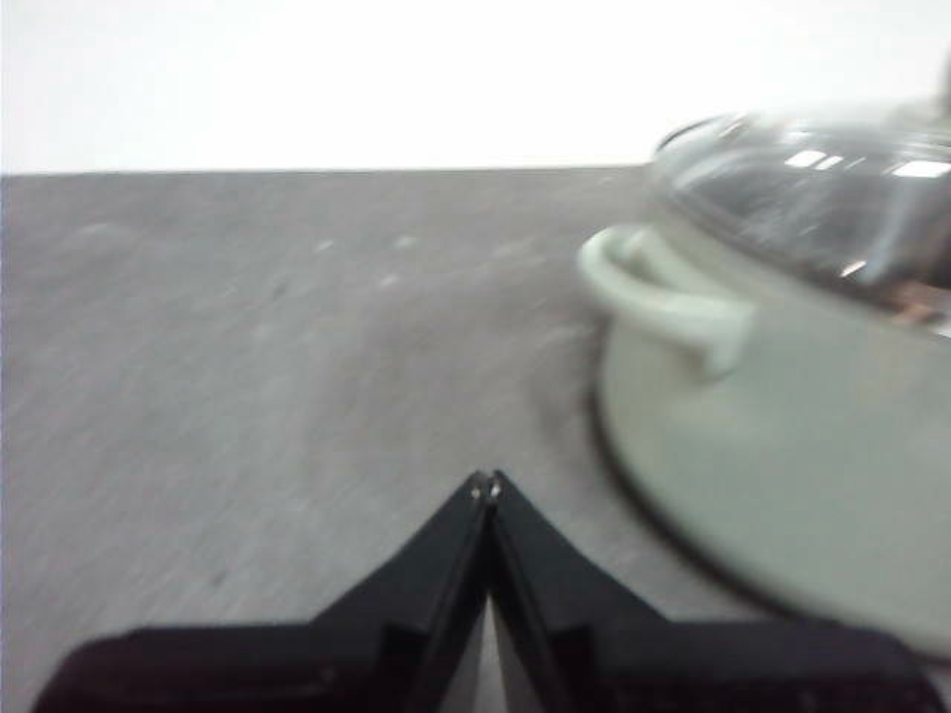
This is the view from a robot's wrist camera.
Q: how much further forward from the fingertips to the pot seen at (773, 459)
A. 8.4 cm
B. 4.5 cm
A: A
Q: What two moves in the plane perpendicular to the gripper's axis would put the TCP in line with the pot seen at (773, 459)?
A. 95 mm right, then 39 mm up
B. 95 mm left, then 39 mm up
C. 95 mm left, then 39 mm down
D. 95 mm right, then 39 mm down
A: D
